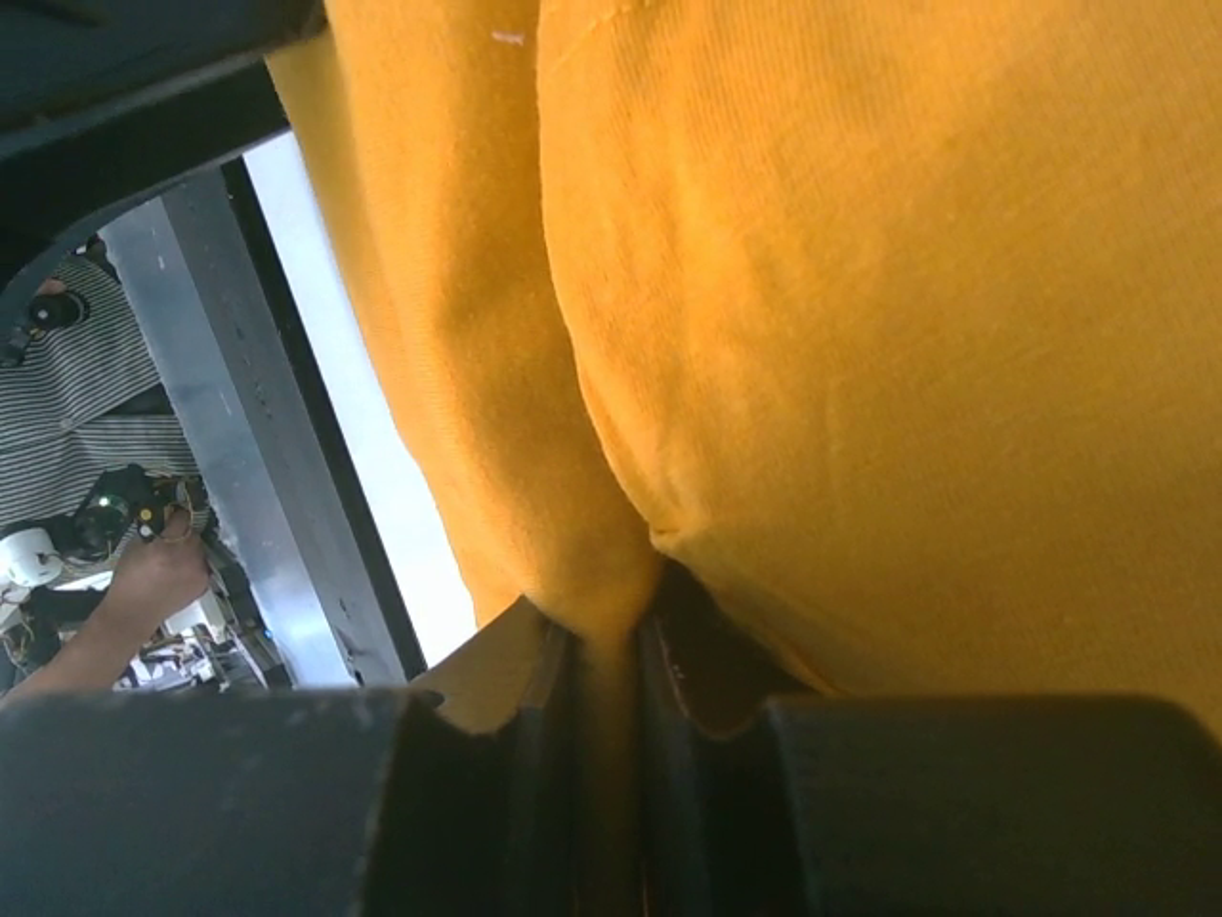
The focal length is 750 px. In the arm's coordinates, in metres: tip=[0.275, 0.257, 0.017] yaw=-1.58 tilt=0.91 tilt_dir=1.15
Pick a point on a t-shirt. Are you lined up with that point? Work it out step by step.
T-shirt: pixel (860, 287)
Where the gripper would land if lowered vertically: (621, 548)
Offset right in the picture ≈ 0.049 m
Offset up in the picture ≈ 0.068 m
Picture right, in the arm's axes = (cos(yaw), sin(yaw)) = (cos(-1.58), sin(-1.58)) = (-0.009, -1.000)
Picture up, in the arm's axes = (-sin(yaw), cos(yaw)) = (1.000, -0.009)
Move = offset right × picture right + offset up × picture up = 0.049 × (-0.009, -1.000) + 0.068 × (1.000, -0.009) = (0.068, -0.050) m
Goal = tip + move = (0.275, 0.257) + (0.068, -0.050) = (0.343, 0.207) m
Length of the move = √(0.068² + (-0.050)²) = 0.084 m
Lined up (within 0.02 m)? 0.084 ≥ 0.02, so no
